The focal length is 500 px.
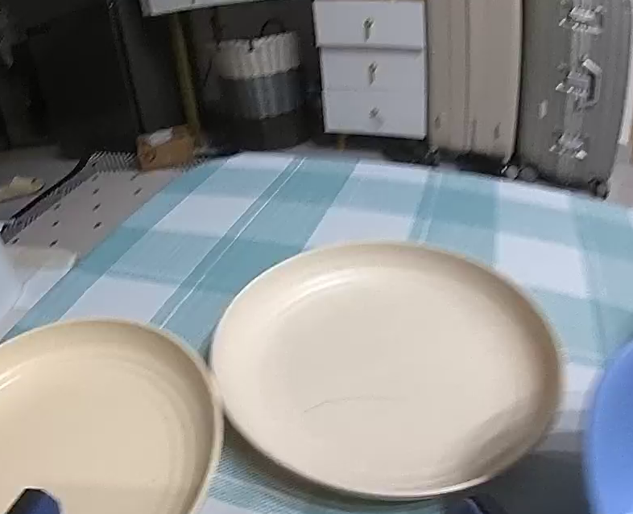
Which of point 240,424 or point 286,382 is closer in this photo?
point 240,424

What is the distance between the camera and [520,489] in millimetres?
202

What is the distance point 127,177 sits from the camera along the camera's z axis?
5.484 ft

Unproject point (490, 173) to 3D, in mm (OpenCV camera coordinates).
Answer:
(570, -292, 1545)

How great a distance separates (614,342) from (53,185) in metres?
1.905

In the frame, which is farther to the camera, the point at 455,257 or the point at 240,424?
the point at 455,257

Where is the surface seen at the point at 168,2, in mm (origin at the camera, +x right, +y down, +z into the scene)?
(-468, -909, 1496)

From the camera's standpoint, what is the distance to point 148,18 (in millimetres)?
1655

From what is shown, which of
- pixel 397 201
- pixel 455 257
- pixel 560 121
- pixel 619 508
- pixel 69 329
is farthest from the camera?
pixel 560 121

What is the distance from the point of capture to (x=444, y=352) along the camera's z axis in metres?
0.276

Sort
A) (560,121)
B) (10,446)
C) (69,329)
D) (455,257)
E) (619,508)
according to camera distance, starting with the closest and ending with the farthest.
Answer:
(619,508) → (10,446) → (69,329) → (455,257) → (560,121)

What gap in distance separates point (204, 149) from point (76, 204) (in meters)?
0.524

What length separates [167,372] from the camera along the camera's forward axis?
25.5cm

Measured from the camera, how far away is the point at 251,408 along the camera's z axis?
244mm

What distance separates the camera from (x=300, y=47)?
165.5 cm

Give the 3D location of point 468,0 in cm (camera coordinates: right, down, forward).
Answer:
(45.9, -77.7, 127.3)

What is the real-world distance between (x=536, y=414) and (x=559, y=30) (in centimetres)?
139.0

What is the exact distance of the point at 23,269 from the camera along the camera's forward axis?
55.0 cm

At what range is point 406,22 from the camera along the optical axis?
1.377 meters

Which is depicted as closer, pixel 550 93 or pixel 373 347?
pixel 373 347

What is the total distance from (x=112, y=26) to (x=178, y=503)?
1776 mm

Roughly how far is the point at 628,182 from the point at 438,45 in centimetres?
88.8

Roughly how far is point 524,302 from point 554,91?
1.321 m
